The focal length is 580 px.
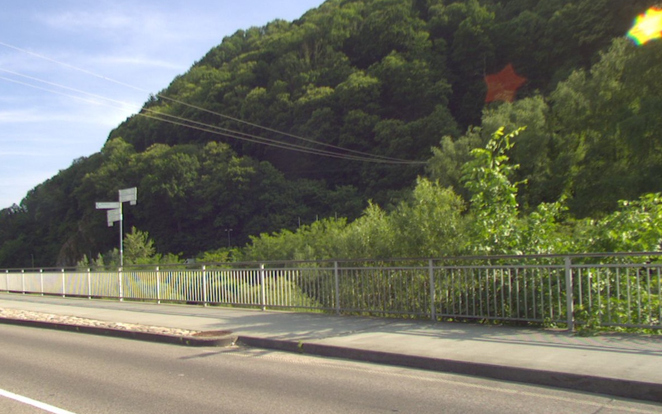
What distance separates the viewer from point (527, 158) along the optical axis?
71.1 meters

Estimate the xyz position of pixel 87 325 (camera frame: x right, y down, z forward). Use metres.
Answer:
(-5.45, 2.58, 12.14)

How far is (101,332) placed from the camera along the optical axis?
1158cm

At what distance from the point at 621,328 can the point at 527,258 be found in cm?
174

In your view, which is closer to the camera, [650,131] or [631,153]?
[650,131]

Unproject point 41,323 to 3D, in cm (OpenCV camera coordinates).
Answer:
(-716, 278, 1325)

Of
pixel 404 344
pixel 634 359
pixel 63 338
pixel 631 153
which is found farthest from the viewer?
pixel 631 153

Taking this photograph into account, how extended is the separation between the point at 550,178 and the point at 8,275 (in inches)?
2376

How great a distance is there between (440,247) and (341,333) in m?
2.79

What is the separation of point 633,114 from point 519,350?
59689 mm

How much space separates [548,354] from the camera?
7180 millimetres

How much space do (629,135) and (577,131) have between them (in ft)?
33.3

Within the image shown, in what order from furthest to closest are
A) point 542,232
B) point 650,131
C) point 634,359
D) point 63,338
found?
point 650,131 → point 542,232 → point 63,338 → point 634,359

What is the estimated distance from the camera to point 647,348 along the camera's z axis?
737cm

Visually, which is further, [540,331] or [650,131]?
[650,131]

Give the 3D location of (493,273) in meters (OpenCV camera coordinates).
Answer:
(2.86, 1.19, 10.79)

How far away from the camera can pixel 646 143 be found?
63.4 metres

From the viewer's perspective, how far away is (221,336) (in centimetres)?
996

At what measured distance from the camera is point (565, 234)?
11.5m

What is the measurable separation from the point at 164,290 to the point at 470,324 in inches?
408

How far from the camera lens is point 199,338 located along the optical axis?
32.5 feet

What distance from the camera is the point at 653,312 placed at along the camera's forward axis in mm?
9918

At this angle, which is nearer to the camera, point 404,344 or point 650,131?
point 404,344
